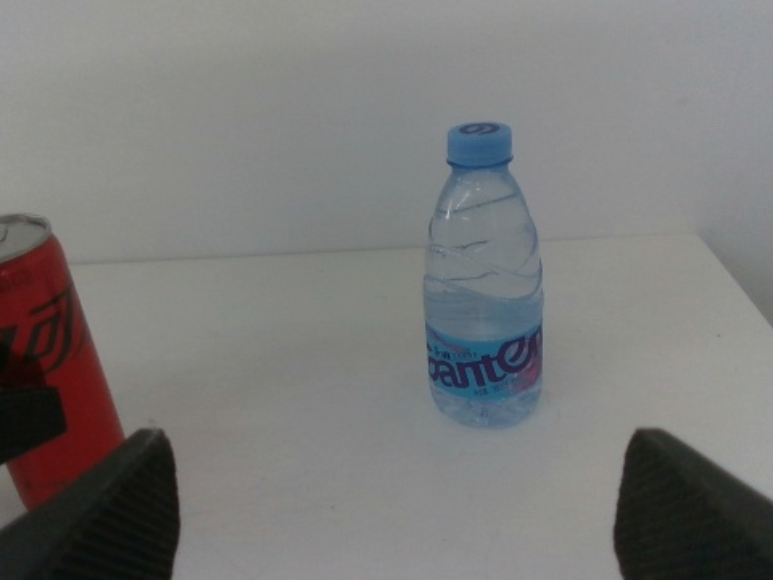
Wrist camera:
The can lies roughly 226 mm from the fingertips.
